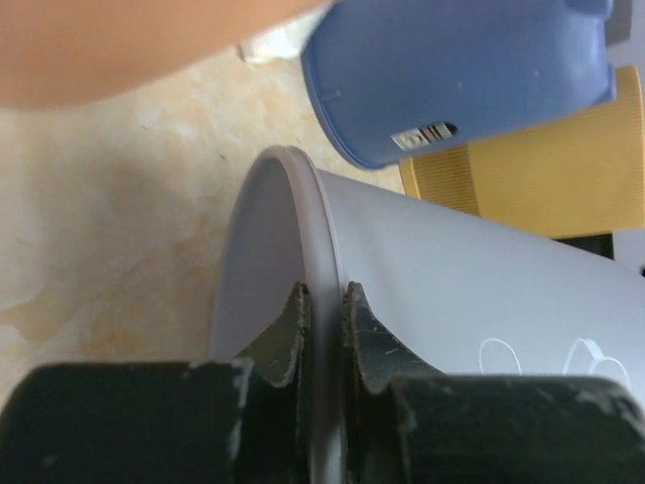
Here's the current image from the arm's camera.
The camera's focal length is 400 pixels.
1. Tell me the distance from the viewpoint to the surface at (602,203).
50.8 centimetres from the camera.
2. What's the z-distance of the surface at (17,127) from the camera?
About 20.4 centimetres from the camera.
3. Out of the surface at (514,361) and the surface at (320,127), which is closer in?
The surface at (514,361) is closer to the camera.
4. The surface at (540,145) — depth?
It's 51.1 centimetres away.
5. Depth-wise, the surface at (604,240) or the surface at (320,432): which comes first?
The nearer one is the surface at (320,432).
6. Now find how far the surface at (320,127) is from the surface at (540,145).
Estimated: 30.3 centimetres.
